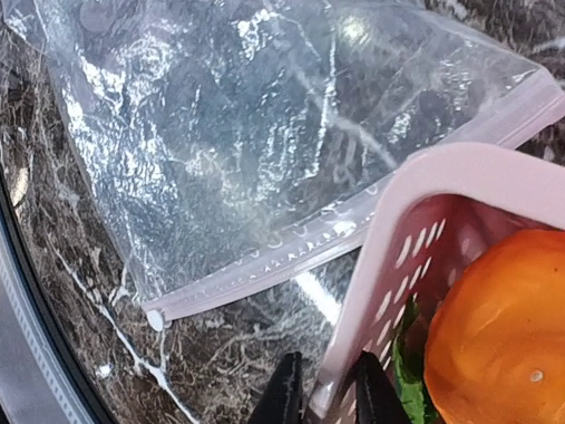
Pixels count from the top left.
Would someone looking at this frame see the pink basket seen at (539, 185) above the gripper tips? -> Yes.
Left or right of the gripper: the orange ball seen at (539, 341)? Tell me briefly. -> Right, as far as I can tell.
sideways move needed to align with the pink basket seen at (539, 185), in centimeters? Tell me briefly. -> 3.6 centimeters to the right, approximately.
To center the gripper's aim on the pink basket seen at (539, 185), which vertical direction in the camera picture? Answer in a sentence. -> The gripper should go up.
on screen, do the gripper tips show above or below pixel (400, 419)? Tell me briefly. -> The gripper tips appear above pixel (400, 419) in the frame.
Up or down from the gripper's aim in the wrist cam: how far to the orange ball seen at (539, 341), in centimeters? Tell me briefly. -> Around 1.8 centimeters up, I think.
